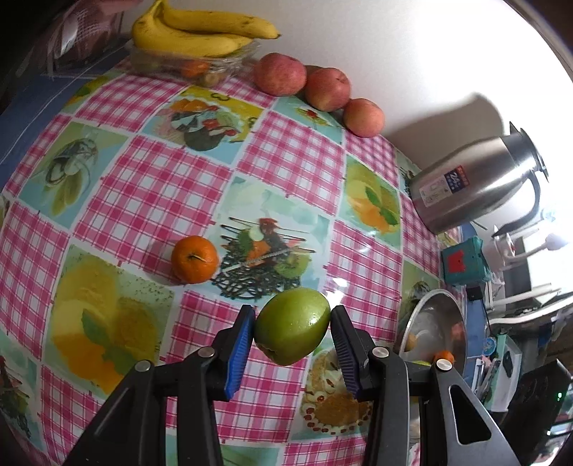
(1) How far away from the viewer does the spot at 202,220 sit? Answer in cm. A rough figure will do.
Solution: 18
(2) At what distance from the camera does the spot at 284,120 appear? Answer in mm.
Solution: 256
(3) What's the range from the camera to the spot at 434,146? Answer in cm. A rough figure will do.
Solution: 35
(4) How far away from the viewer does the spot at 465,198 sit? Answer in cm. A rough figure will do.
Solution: 26
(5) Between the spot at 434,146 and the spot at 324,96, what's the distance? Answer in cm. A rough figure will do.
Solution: 26
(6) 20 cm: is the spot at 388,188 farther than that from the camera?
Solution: yes
